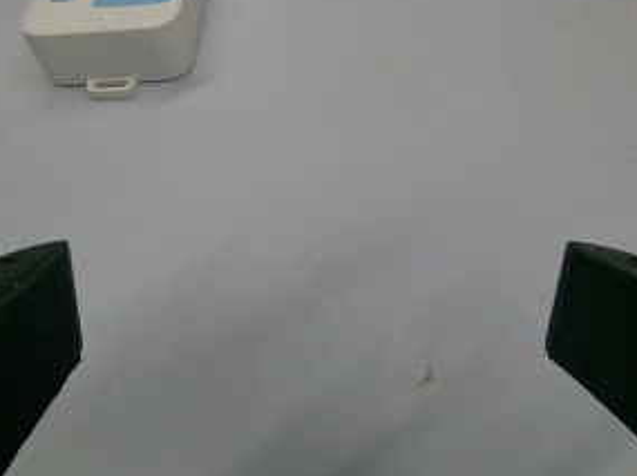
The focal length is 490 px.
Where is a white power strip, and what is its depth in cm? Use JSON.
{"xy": [110, 34], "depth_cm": 19.8}
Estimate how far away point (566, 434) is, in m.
0.133
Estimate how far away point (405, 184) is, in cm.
18.0
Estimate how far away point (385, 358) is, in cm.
14.8
